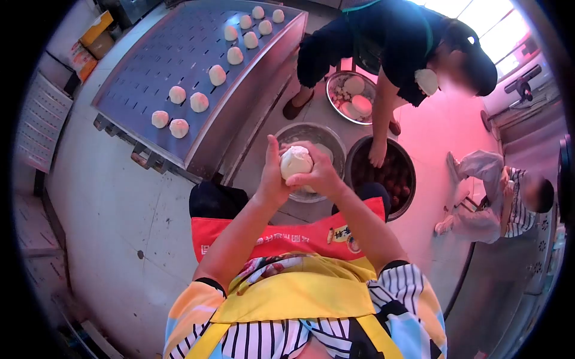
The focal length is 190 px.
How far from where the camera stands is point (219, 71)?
539 millimetres

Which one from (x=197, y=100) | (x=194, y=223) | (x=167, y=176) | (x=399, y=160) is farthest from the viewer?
(x=399, y=160)

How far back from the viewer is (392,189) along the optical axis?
2.871 ft

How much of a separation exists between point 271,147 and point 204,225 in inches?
11.02

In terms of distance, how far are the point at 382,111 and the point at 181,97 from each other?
0.788 metres

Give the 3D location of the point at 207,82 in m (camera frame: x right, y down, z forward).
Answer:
(-0.333, -0.385, 0.585)

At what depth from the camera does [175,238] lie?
2.565 ft

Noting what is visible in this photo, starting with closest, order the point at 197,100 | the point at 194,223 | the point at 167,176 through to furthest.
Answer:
the point at 194,223 → the point at 197,100 → the point at 167,176

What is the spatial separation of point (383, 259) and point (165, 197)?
96.8cm

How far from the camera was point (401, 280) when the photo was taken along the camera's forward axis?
255 millimetres

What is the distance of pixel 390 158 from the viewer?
924 mm

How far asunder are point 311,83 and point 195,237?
0.736 meters

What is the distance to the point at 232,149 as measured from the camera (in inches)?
27.57

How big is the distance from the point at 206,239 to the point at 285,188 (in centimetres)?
26.3

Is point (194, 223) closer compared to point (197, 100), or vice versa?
point (194, 223)

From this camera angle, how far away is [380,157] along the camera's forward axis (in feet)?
2.619

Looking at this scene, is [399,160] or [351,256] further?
[399,160]

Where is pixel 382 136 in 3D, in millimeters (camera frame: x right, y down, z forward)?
(397, -200, 739)

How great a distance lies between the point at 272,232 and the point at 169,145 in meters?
0.450

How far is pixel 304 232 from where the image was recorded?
558 mm

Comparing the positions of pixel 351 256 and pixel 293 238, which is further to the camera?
pixel 293 238

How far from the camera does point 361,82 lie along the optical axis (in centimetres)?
99.1

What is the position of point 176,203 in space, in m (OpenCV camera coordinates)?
(-0.585, 0.111, 0.793)
